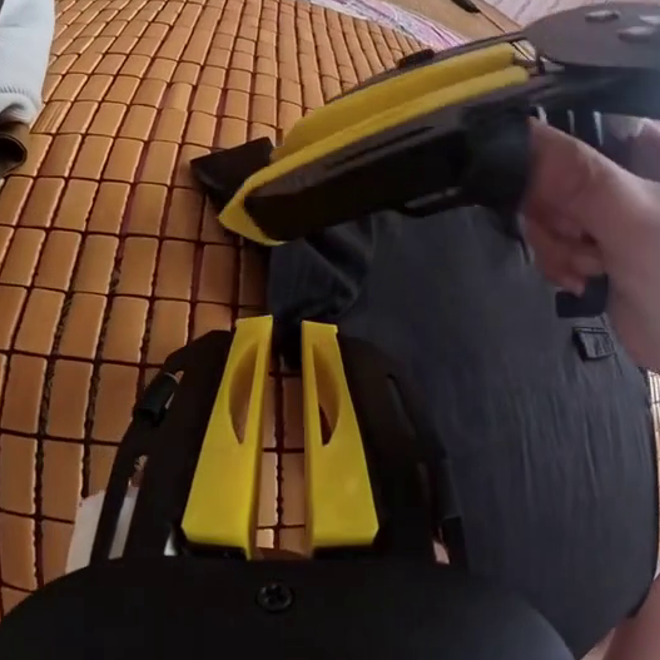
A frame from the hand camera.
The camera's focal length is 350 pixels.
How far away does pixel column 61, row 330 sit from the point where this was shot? 14.2 cm
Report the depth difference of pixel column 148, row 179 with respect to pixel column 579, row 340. -12.6 cm
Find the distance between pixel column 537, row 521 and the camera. 22.1 cm
